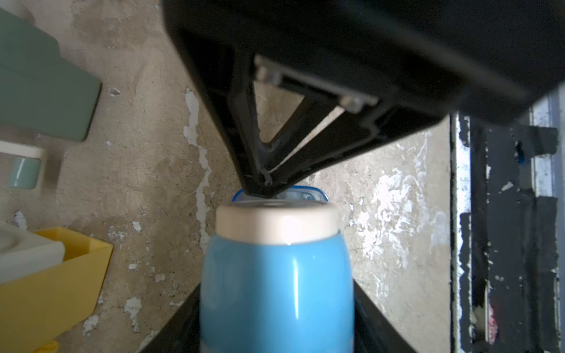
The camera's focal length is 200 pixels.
The blue pencil sharpener located at (277,275): lateral and vertical shift needed to align the TCP? Round it. Say it as you would aloud. Answer: zero centimetres to the left / four centimetres up
How far back from the lens is the blue pencil sharpener located at (277,275)? Round it. Say it as you would aloud. Answer: five centimetres
